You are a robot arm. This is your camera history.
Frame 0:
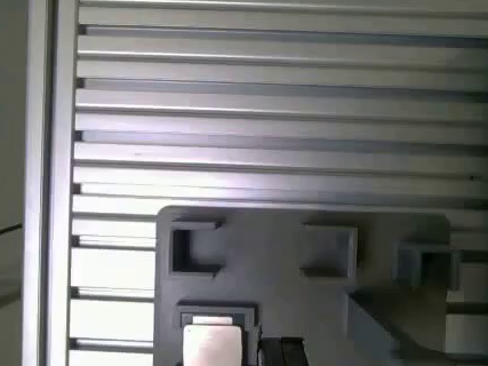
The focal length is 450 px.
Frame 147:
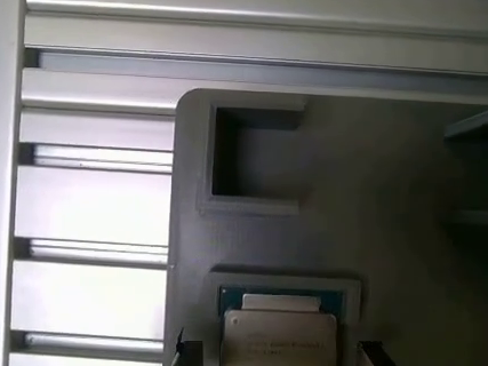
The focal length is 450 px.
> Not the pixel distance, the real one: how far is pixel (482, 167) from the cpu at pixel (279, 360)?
4.3 inches.
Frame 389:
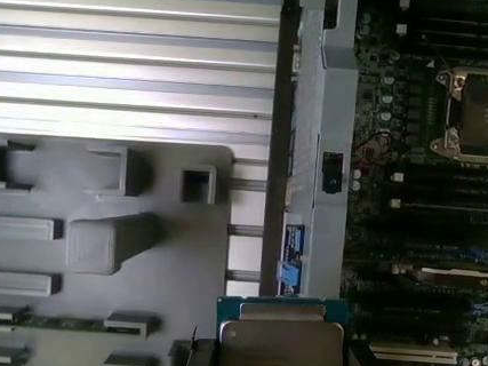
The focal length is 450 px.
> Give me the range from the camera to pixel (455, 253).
14.4 inches.
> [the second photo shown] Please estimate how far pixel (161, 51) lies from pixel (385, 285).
5.2 inches.
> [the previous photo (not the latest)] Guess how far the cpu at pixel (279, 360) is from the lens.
6.4 inches.
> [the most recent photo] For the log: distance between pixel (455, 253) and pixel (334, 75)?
8.8 inches.
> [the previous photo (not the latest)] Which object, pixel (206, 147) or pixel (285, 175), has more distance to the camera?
Pixel (285, 175).
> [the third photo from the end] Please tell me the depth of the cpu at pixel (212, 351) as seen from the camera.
12.4 inches.
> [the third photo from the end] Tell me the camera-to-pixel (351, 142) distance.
13.4 inches.
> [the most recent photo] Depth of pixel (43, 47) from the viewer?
15.6 inches.
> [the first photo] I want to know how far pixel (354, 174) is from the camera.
13.4 inches.
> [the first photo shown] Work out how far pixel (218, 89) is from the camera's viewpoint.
13.6 inches.
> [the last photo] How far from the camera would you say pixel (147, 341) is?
15.0 inches.
